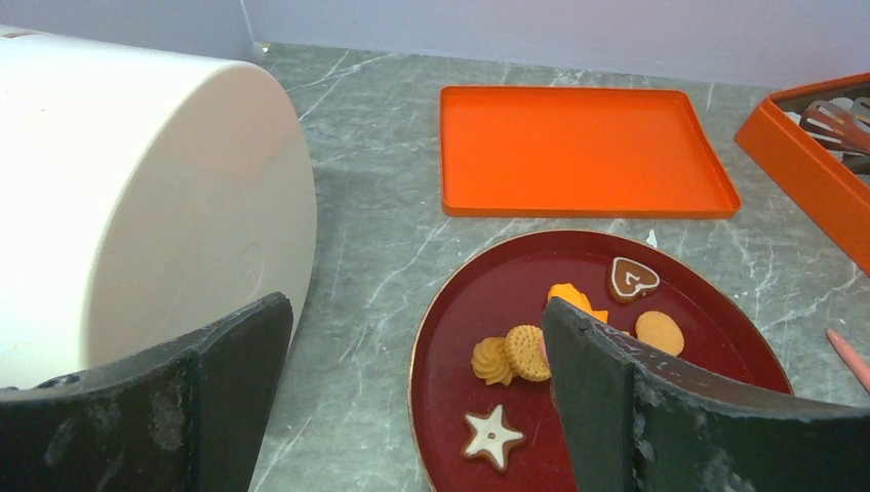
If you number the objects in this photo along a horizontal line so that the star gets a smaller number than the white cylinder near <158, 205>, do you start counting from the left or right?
right
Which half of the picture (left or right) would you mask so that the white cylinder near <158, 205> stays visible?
right
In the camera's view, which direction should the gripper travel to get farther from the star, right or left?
left
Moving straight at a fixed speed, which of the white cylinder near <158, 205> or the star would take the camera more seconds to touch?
the star
